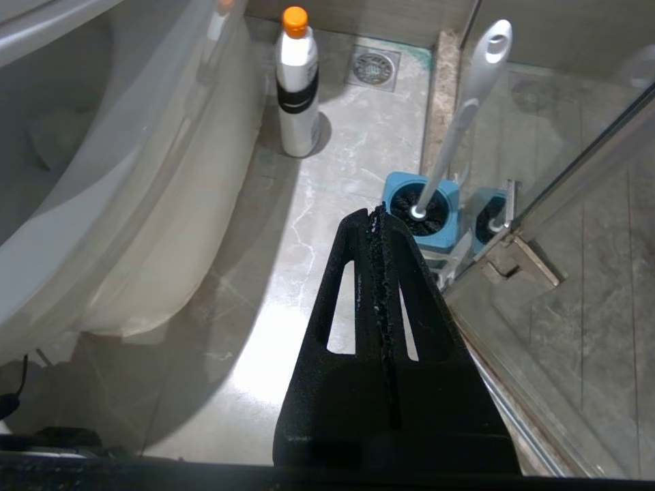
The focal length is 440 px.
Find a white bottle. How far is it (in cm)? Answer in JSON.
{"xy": [298, 82], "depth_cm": 53.0}
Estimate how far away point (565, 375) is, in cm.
55.1
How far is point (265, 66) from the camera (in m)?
0.73
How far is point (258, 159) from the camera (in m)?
0.68
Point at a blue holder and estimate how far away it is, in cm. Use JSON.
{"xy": [426, 212], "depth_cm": 51.0}
